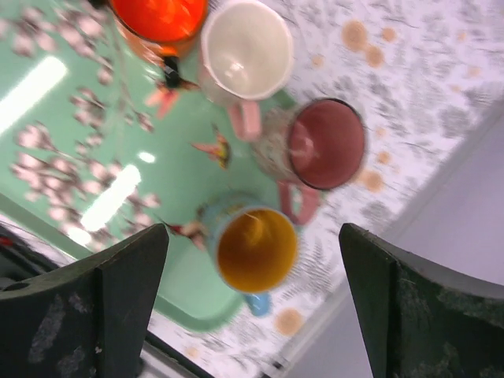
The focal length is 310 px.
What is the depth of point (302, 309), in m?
0.449
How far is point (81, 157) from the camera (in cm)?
33.9
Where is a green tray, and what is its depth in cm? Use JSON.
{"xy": [102, 135], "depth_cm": 34.2}
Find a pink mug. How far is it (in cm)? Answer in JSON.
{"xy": [247, 50], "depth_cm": 33.8}
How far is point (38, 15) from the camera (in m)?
0.312
